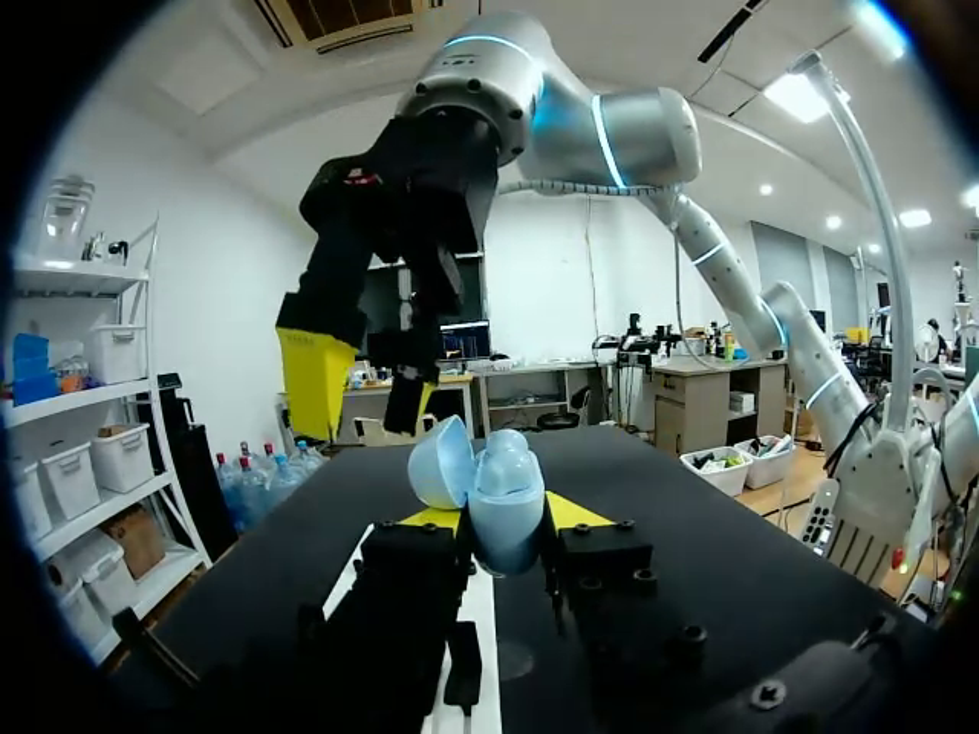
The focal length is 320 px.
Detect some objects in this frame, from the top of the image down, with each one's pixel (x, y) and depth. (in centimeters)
- clear plastic bottle: [305, 461]; 154.9 cm
- clear plastic bottle: [285, 477]; 135.1 cm
- white storage bin: [731, 480]; 133.5 cm
- clear plastic bottle: [253, 483]; 124.4 cm

